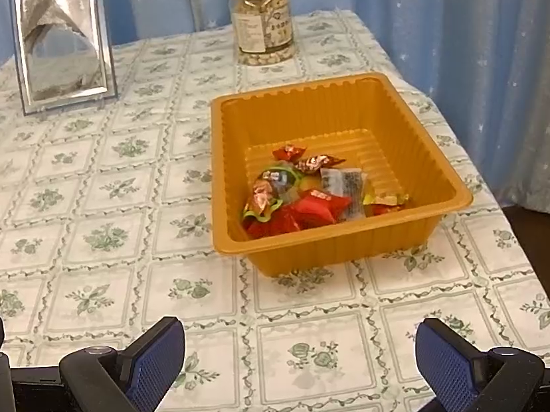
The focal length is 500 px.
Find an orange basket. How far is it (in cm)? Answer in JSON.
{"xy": [355, 118], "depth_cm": 60.1}
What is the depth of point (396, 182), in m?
0.52
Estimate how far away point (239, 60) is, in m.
0.81
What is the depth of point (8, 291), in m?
0.45
